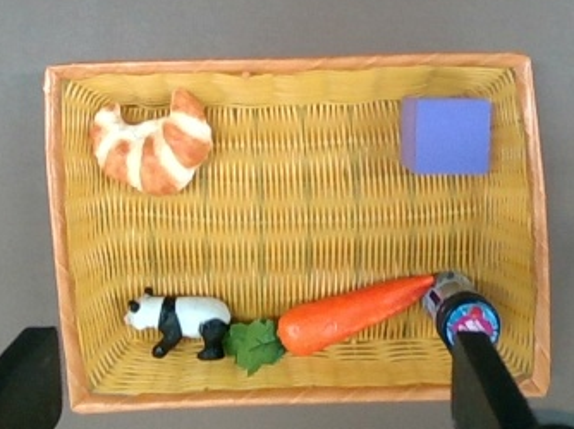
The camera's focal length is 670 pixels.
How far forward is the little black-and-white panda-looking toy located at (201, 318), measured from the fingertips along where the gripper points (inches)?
15.4 inches.

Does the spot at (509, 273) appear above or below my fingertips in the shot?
Above.

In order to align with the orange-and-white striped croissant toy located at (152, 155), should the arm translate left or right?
Left.

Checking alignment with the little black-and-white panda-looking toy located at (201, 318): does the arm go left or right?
Left.

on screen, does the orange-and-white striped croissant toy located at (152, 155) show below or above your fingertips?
Above.

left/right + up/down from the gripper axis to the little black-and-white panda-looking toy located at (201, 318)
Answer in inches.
Left: 2.8 inches / down: 5.6 inches.

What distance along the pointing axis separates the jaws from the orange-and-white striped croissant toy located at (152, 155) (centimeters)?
38.2 centimeters.

